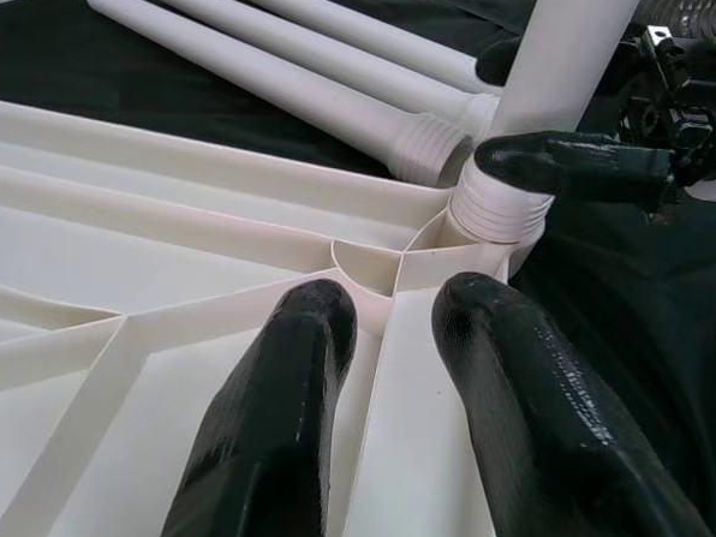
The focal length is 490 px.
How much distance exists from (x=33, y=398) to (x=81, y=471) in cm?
4.1

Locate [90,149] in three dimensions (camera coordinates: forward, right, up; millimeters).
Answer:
(293, -162, 72)

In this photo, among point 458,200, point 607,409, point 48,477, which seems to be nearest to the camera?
point 607,409

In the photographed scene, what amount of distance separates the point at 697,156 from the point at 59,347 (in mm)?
264

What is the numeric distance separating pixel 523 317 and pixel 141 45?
0.460 m

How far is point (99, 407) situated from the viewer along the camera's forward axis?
19.5 centimetres

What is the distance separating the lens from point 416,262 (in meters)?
0.237

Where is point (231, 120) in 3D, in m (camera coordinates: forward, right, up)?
(0.365, -0.095, 0.111)

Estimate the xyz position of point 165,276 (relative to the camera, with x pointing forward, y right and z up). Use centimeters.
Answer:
(24.4, -9.6, -0.4)

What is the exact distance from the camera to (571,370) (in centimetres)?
6.5

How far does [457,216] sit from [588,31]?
0.094 metres

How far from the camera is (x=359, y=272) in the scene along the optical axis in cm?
24.3

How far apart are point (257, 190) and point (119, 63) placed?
0.226m

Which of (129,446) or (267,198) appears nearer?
(129,446)

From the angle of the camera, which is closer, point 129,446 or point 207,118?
point 129,446

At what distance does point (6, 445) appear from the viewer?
0.189m

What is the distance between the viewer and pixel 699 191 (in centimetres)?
19.5

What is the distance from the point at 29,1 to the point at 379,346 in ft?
1.549

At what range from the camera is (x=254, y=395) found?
2.50 inches

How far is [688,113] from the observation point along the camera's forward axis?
0.180 m

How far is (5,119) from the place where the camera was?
29.6 centimetres

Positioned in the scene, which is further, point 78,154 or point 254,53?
point 254,53

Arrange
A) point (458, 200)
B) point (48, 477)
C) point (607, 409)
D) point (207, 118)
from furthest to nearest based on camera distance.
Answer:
point (207, 118), point (458, 200), point (48, 477), point (607, 409)
